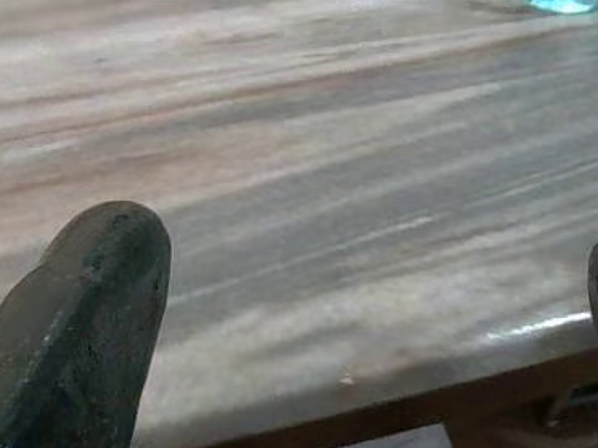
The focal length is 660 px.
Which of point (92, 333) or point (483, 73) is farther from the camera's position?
point (483, 73)

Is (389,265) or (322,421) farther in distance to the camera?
(389,265)

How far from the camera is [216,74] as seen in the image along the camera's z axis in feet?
1.140

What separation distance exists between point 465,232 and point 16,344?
7.36 inches

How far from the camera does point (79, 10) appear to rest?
436 mm

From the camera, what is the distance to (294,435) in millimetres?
185

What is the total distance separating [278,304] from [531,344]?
0.255 ft

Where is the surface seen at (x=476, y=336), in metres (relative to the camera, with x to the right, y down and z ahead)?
(0.053, 0.033, 0.192)

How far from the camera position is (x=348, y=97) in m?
0.323

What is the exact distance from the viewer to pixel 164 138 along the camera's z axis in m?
0.293

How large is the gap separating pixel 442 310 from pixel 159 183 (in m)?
0.125

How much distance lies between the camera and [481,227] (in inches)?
9.22

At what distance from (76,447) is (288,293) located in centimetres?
14.2

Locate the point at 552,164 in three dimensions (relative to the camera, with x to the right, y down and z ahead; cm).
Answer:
(10.6, -2.5, 26.6)

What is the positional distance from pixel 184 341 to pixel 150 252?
4.20 inches

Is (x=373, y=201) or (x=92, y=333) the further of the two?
(x=373, y=201)

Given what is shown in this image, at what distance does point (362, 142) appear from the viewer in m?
0.285

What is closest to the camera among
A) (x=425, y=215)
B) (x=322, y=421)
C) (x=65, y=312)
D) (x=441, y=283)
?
(x=65, y=312)

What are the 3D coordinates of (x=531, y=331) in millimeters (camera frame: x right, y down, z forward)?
(70, 32, 194)

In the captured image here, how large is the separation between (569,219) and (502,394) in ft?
0.248

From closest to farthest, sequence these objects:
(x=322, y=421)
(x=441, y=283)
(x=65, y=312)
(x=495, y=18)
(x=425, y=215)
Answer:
(x=65, y=312)
(x=322, y=421)
(x=441, y=283)
(x=425, y=215)
(x=495, y=18)

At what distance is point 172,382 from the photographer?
18.4 cm

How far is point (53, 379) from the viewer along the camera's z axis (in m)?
0.065
